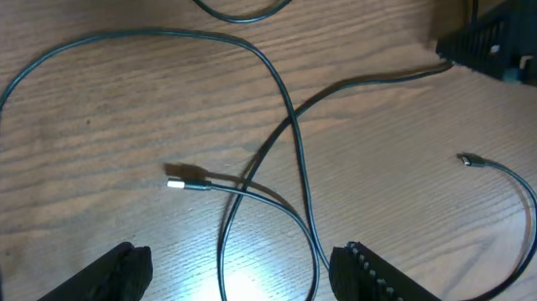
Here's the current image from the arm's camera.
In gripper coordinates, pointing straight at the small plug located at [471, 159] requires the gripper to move down.
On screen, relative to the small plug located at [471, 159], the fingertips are lower.
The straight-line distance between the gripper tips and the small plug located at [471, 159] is 34.5cm.
